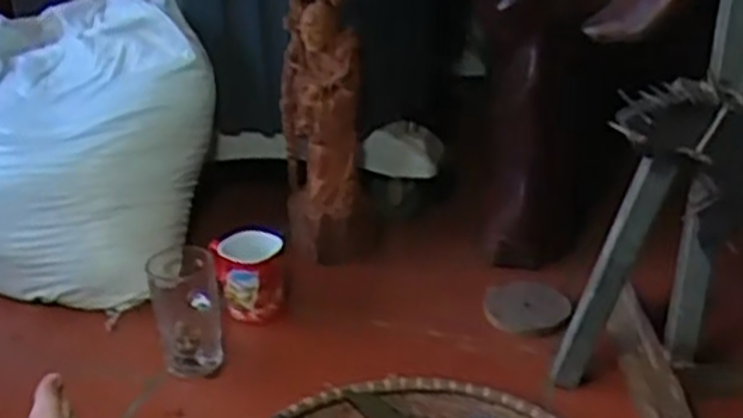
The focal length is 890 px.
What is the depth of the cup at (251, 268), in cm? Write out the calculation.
Endpoints: (248, 226), (248, 322)
Physical span ~ 11.9 cm
Apparent span = 322 - 226 = 96 px
Depth = focal length * physical span / apparent span = 890 * 11.9 / 96 = 110.3 cm
